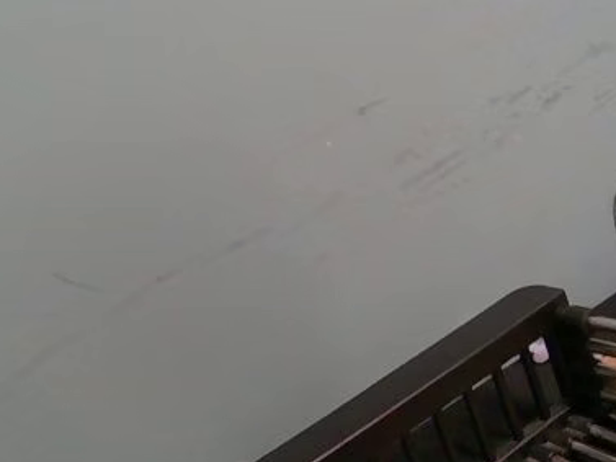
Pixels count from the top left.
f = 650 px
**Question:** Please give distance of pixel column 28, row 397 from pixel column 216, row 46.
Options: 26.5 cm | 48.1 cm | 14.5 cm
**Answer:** 26.5 cm

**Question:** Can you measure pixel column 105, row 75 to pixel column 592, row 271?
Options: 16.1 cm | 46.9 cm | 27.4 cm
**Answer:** 46.9 cm

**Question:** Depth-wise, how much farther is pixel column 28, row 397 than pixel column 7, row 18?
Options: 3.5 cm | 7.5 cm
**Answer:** 7.5 cm

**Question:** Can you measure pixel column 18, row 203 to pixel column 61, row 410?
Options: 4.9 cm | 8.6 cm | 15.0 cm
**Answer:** 15.0 cm

